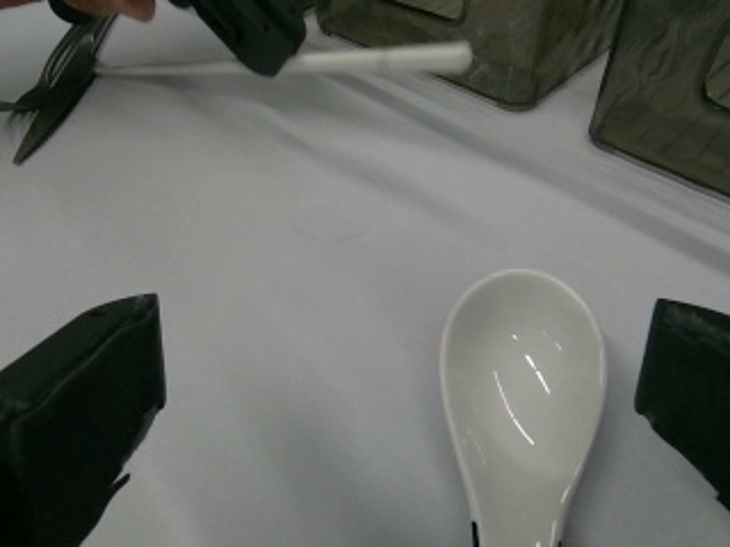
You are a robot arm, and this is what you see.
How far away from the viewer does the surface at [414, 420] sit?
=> 14.1 centimeters.
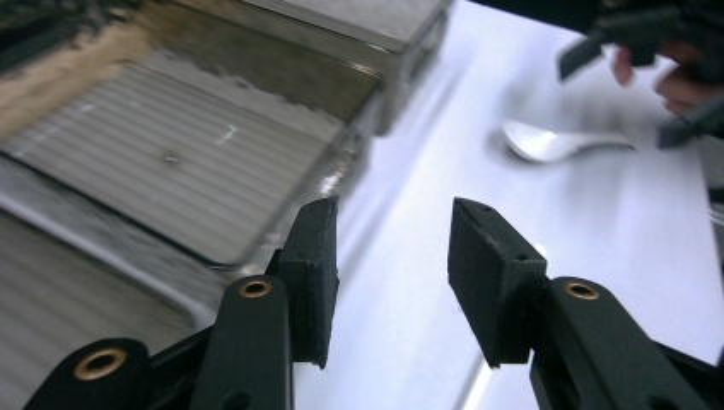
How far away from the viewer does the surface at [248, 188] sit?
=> 26.2 centimeters.
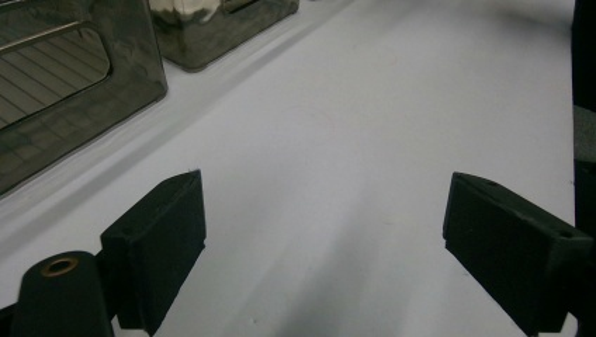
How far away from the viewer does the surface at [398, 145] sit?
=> 20.6 centimeters.
